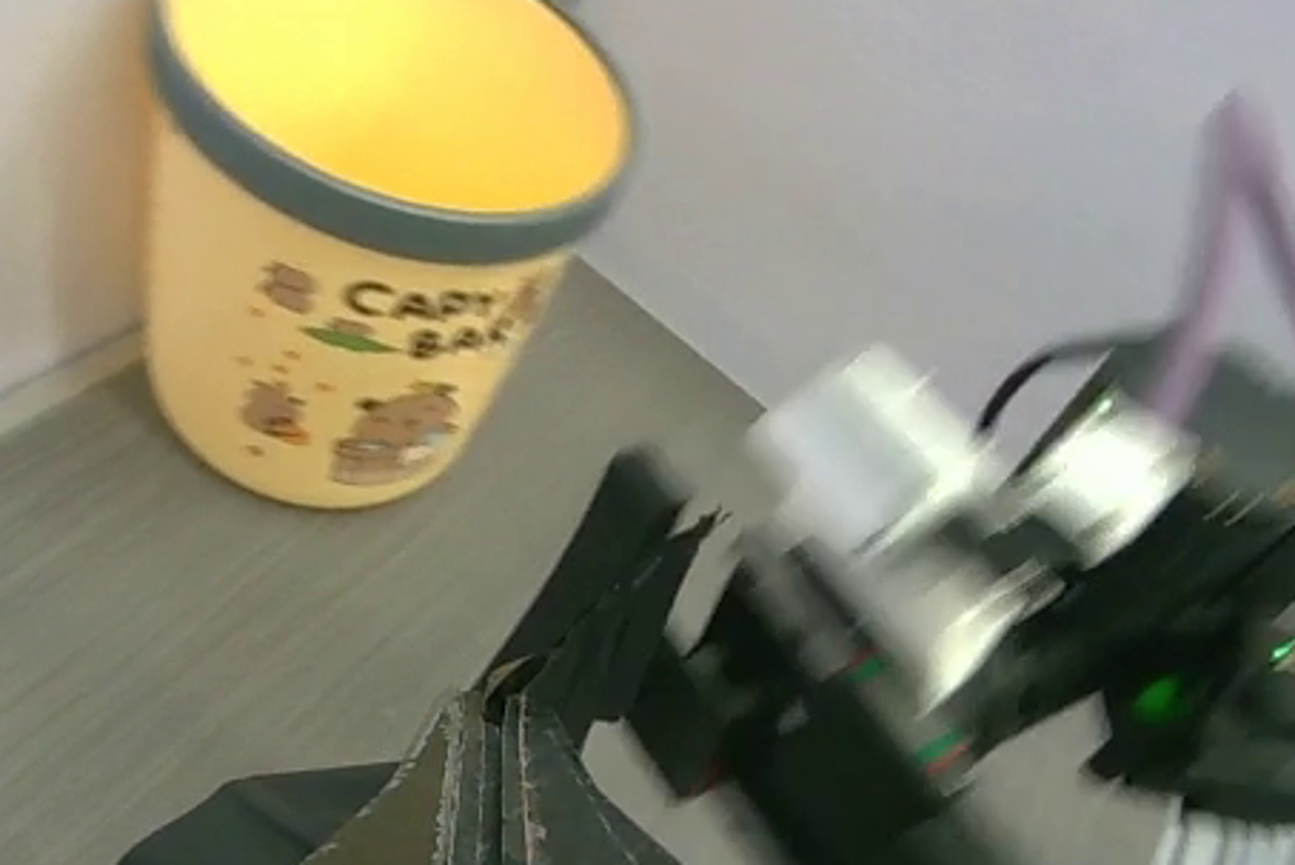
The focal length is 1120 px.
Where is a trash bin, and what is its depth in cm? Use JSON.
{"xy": [392, 138], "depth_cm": 64.8}
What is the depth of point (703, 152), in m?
0.85
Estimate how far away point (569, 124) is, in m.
0.58
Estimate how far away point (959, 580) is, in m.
0.22
